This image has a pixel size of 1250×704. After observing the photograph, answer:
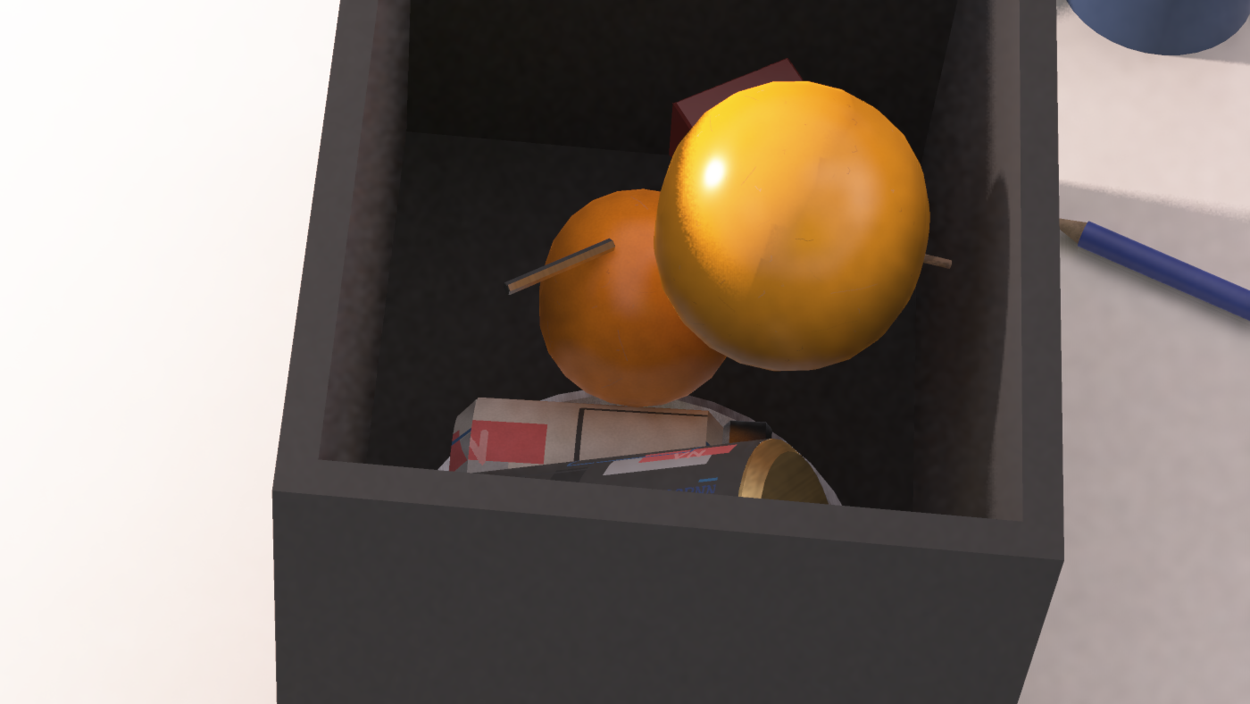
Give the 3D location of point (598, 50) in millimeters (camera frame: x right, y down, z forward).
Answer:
(-9, -101, 1189)

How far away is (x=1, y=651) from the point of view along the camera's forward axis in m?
1.11

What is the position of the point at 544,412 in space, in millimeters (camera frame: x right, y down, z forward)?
(-25, 18, 1082)

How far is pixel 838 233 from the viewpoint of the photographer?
3.167 ft

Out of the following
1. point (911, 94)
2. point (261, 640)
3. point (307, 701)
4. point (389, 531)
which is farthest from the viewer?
point (911, 94)

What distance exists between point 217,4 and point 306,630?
381 mm

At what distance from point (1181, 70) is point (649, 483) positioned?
37.5 cm

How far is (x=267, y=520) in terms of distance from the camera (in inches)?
44.87

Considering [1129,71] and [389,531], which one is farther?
[1129,71]

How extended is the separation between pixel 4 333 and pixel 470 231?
16.1 centimetres

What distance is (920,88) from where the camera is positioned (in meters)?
1.20

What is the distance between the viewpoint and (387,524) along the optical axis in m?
0.90

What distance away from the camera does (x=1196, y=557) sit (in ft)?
3.79

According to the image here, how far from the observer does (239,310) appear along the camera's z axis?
1.19 m

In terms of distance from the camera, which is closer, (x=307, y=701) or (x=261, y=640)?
(x=307, y=701)

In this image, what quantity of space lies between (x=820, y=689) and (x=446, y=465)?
212 mm

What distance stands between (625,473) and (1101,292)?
281 millimetres

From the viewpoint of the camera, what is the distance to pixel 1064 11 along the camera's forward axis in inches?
50.70

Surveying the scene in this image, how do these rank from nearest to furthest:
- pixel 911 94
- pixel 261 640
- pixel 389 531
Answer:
pixel 389 531, pixel 261 640, pixel 911 94

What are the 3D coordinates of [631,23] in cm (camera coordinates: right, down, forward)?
(0.2, -10.9, 117.7)

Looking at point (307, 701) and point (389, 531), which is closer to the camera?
point (389, 531)

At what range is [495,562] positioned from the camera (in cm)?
90.8

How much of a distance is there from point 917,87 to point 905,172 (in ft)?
0.71
